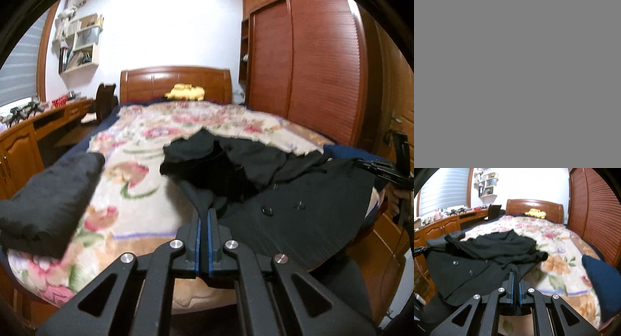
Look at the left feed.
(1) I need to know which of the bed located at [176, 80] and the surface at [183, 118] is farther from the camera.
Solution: The bed located at [176, 80].
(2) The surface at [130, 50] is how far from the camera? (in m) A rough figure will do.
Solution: 1.44 metres.
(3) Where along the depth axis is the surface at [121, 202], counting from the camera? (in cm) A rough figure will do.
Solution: 33 centimetres.
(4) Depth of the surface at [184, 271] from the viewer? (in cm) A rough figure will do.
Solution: 6 centimetres.
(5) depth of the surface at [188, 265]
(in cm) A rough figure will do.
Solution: 6 centimetres.
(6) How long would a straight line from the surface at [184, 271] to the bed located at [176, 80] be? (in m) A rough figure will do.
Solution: 2.12 metres.
